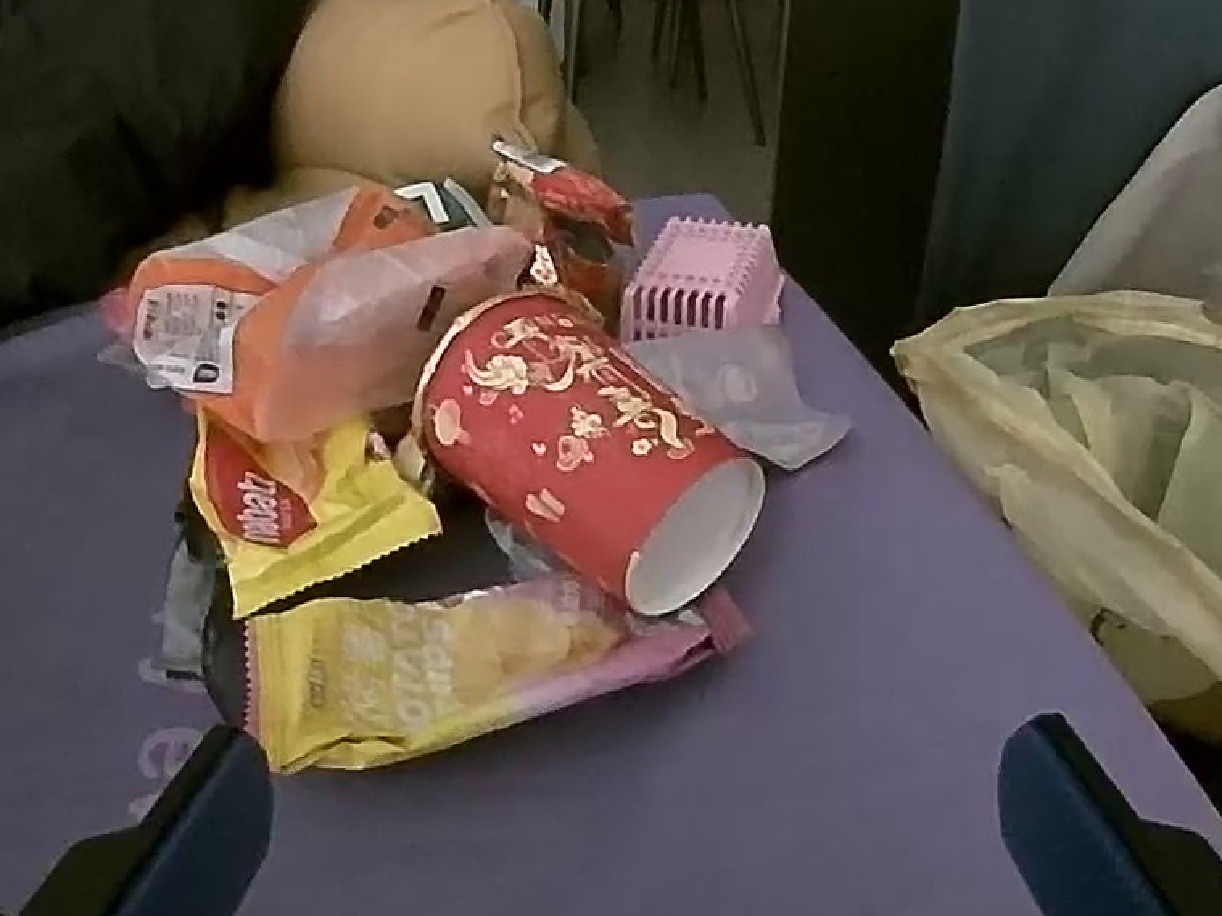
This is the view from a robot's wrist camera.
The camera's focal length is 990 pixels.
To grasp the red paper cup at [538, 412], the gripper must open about 2.1 in.
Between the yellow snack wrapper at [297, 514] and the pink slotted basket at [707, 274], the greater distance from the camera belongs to the pink slotted basket.
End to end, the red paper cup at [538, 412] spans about 4.0 in.
